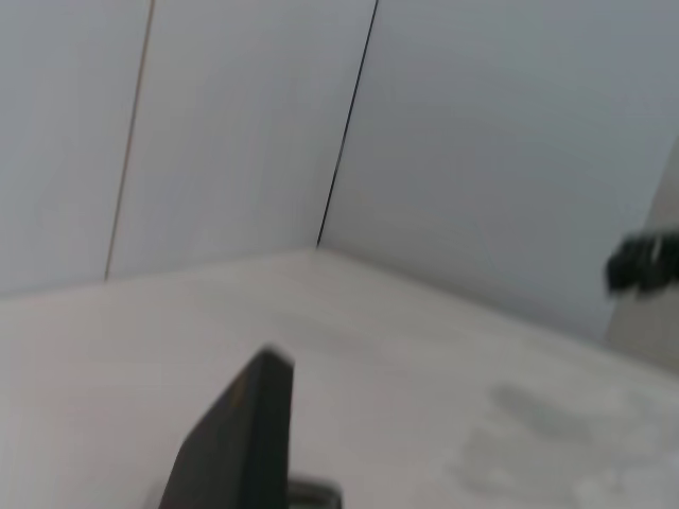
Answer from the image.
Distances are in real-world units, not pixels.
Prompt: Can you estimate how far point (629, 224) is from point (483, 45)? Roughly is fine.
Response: Around 28 cm.

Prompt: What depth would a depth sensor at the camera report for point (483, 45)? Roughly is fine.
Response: Around 82 cm.

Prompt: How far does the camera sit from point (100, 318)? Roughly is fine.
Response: Around 48 cm.

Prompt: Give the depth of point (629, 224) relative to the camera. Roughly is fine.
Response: Around 79 cm.

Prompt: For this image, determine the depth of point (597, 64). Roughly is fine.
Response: Around 78 cm.

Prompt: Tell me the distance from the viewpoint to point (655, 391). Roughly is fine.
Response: Around 65 cm.

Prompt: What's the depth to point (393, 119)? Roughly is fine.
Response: Around 87 cm.

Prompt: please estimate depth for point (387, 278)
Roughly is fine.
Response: Around 82 cm.

